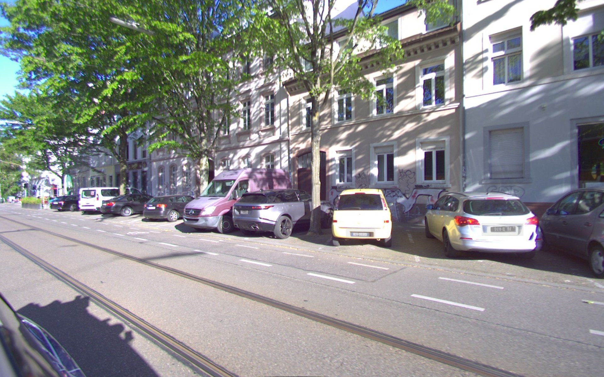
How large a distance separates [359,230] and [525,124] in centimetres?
742

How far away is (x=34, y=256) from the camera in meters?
7.58

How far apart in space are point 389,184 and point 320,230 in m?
4.81

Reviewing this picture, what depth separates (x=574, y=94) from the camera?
33.2 feet

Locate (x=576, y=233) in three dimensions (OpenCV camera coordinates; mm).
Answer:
(5666, 902, 6370)

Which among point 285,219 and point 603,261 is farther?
point 285,219

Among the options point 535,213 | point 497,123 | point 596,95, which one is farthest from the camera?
point 497,123

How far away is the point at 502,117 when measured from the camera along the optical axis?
11.4 meters

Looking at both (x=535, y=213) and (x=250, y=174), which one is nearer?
(x=535, y=213)

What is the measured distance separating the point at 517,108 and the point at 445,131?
244 cm

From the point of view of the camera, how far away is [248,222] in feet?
33.6

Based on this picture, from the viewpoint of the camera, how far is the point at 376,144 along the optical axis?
14636 mm

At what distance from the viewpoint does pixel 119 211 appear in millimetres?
20759

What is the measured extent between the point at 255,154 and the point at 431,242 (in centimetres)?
1353

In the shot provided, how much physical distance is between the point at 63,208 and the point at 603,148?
3823cm

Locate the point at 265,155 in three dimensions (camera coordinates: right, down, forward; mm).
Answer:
(-2036, -1930, 19868)

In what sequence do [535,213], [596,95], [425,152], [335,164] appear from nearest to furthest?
[535,213], [596,95], [425,152], [335,164]

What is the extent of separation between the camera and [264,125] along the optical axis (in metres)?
19.8

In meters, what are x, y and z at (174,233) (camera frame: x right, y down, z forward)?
(-4.89, 1.80, 12.45)

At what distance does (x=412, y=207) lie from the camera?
13512mm

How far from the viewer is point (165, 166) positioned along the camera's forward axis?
28168 mm

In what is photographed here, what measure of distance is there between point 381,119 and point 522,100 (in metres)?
5.29

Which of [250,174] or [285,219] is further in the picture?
[250,174]
